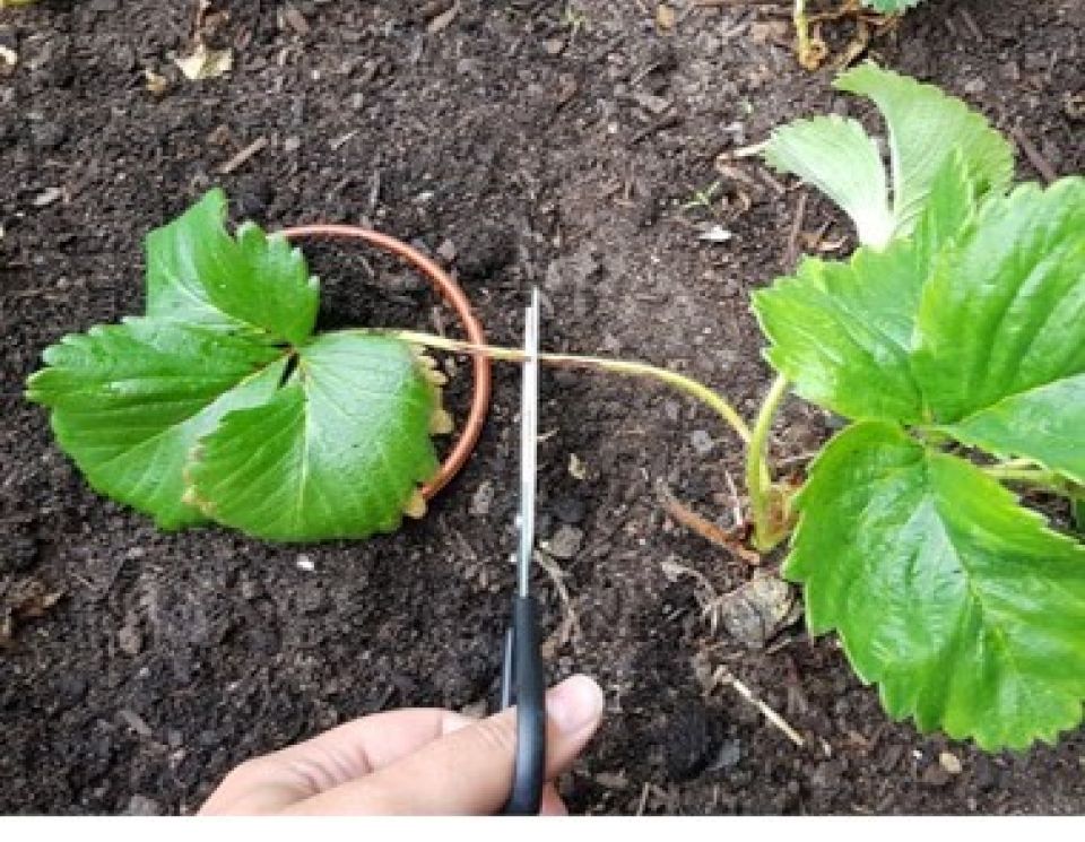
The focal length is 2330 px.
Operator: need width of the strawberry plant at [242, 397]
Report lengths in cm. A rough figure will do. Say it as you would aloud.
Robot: Fifteen centimetres.
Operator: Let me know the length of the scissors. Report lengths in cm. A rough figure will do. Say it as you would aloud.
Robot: Nineteen centimetres.
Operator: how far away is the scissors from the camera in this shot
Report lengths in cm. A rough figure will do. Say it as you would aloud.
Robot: Eighty-four centimetres.
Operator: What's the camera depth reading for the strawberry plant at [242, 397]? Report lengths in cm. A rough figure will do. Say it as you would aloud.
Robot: Eighty-nine centimetres.
